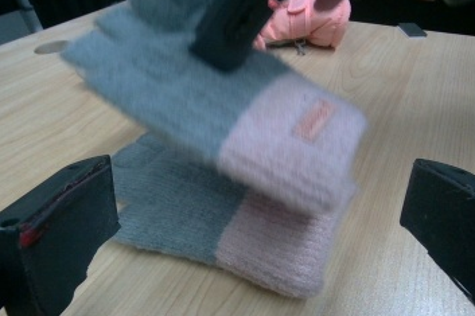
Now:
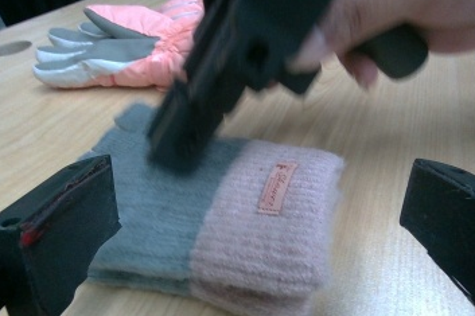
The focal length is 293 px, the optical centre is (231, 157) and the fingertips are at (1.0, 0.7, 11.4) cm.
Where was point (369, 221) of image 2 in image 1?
[389, 223]
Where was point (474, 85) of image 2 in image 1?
out of view
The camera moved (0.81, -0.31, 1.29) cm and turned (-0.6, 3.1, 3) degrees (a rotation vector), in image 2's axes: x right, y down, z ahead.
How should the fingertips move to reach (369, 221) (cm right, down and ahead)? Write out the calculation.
In image 1: (389, 223)
Lens distortion: small, but the point shifts too little to triangulate reliably
Estimated depth ≈ 15.8 cm
Right of the camera = (x − centre x) × depth / focal length = (369 − 231) × 15.8 / 293 = 7.4 cm
Down from the camera = (y − centre y) × depth / focal length = (221 − 157) × 15.8 / 293 = 3.5 cm
Offset = (right, down, depth) − fingertips = (7.4, 3.5, 15.8) − (1.0, 0.7, 11.4) = (6.4, 2.8, 4.4) cm
Would the fingertips close on that exact spot? no
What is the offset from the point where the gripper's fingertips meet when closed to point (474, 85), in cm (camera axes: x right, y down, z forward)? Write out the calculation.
In image 1: out of view, so can't triangulate
Estimated depth ≈ 24.9 cm
Right of the camera ≈ 20.9 cm
Down from the camera ≈ -6.2 cm
Offset = (right, down, depth) − fingertips = (20.9, -6.2, 24.9) − (1.0, 0.7, 11.4) = (19.9, -6.9, 13.5) cm
Would the fingertips close on that exact spot? no
